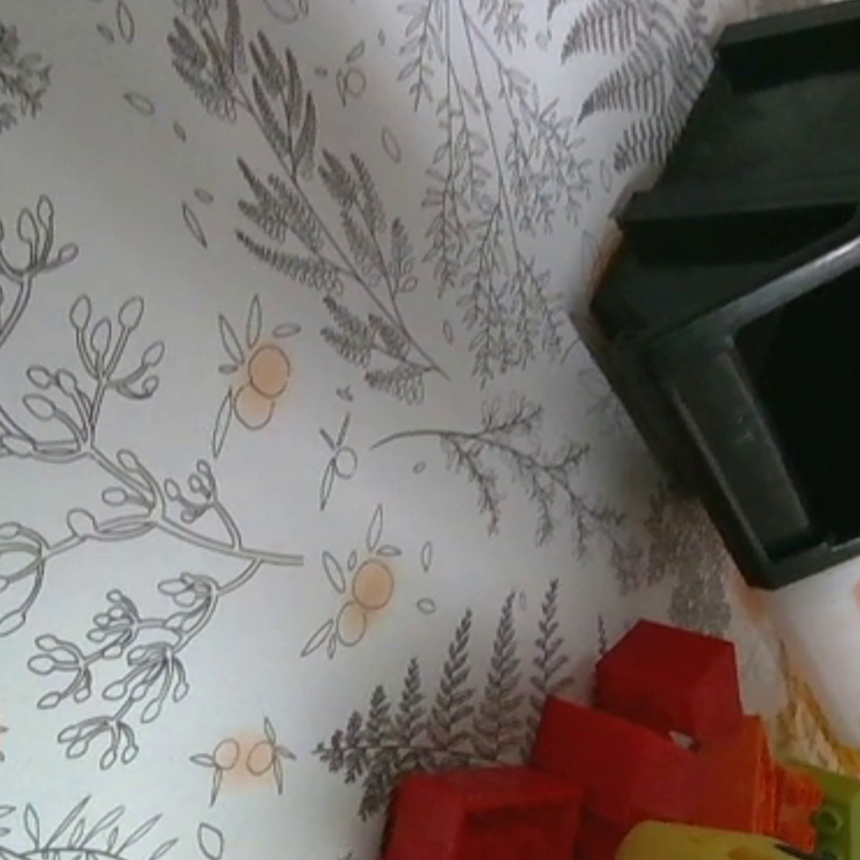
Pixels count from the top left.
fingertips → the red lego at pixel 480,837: 5 inches.
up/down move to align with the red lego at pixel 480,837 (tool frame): 5 inches down.
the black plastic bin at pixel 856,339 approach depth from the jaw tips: 9 inches.
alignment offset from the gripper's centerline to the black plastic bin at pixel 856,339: 6 inches to the right / 3 inches down.
